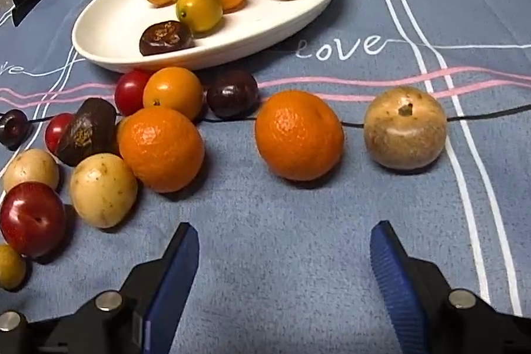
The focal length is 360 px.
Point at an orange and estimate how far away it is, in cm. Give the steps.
Position in the image: (298, 134)
Edges: (272, 96), (324, 174)
Apparent size = √((324 - 272)² + (174 - 96)²) = 94 px
Actual size ≈ 4.3 cm
Depth = focal length × actual size / apparent size = 360 × 4.3 / 94 = 16.5 cm
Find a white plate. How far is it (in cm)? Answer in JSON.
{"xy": [112, 23], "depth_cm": 32.3}
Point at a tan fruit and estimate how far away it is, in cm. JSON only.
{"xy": [30, 166], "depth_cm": 18.0}
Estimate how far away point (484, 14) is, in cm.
25.1
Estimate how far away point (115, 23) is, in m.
0.323
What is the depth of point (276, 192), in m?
0.176
